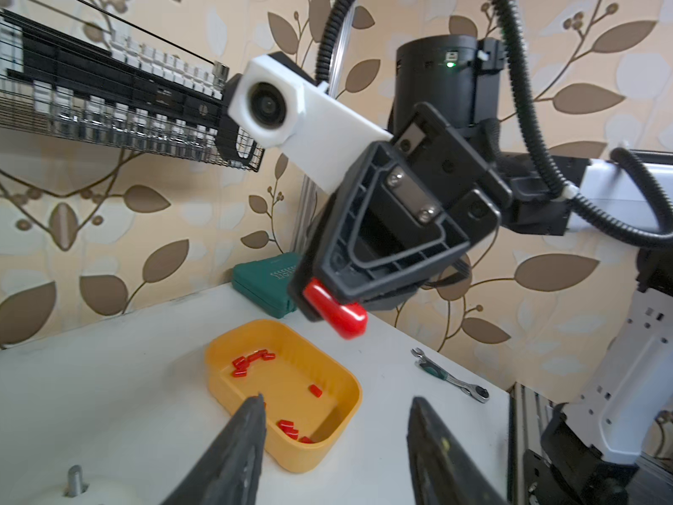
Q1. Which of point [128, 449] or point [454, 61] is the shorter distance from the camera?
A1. point [454, 61]

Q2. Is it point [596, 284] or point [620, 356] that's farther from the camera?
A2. point [596, 284]

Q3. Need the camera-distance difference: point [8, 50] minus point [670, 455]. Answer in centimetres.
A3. about -30.9cm

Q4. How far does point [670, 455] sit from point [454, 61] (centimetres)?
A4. about 84.4cm

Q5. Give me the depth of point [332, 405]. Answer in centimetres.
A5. about 48.4cm

